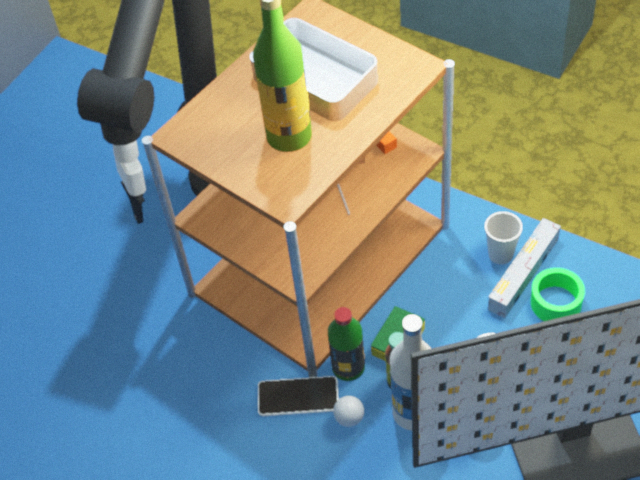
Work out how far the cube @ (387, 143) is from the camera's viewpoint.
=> 2.10 m
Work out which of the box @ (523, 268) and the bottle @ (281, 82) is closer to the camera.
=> The bottle
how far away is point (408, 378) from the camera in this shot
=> 1.90 m
